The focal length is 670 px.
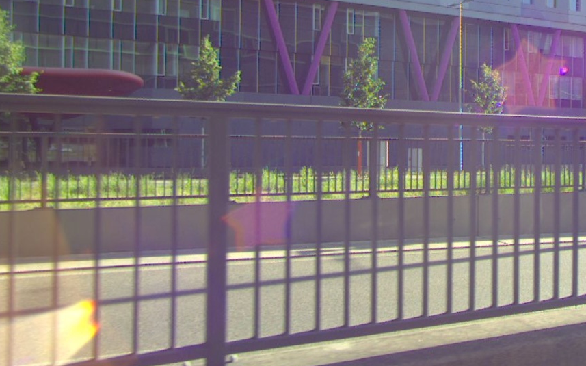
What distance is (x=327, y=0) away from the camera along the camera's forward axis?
49665mm

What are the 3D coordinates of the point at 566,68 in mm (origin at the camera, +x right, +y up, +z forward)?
(25001, 10084, 58154)

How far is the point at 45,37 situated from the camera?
49.0 m

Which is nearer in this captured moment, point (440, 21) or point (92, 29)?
point (92, 29)

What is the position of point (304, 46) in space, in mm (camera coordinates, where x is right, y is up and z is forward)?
(915, 9554, 49676)

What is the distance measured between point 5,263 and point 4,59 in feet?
83.4

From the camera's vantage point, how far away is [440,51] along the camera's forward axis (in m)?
52.9

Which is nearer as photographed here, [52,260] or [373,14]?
[52,260]

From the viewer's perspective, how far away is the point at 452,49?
2124 inches

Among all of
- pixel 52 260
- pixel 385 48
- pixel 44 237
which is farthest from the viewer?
pixel 385 48

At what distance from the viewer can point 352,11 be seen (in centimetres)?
5408

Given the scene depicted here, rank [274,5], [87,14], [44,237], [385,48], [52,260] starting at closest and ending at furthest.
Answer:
1. [52,260]
2. [44,237]
3. [87,14]
4. [274,5]
5. [385,48]

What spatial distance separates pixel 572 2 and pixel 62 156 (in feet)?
142

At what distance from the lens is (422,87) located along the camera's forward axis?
171ft

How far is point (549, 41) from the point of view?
5631 cm

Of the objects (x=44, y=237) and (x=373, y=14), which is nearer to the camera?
(x=44, y=237)

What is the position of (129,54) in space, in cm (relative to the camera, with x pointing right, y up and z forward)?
(-1140, 894, 5112)

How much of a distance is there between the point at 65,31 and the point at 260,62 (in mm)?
12226

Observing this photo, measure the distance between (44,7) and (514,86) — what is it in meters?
40.4

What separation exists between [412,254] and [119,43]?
44439 millimetres

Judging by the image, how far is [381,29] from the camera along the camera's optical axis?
5164 cm

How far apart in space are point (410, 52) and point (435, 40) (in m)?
3.17

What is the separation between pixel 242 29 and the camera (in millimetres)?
48022
